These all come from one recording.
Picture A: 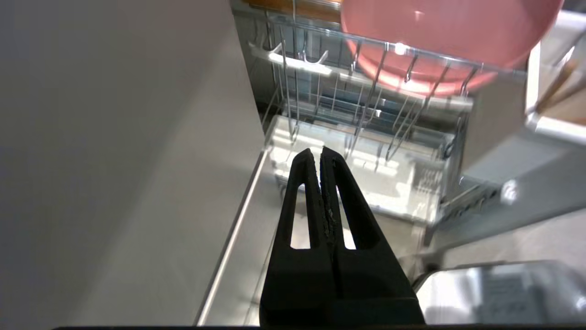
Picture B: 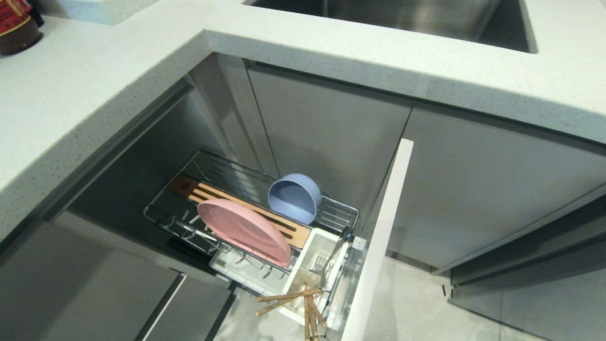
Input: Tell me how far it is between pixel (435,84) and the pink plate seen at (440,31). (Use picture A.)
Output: 2.3 in or so.
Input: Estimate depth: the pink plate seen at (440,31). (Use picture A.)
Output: Approximately 13.5 in.
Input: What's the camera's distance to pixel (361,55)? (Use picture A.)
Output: About 15.0 in.
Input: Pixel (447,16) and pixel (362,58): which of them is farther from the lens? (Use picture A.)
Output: The more distant is pixel (362,58).
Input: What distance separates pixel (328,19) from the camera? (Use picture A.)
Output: Around 15.5 in.
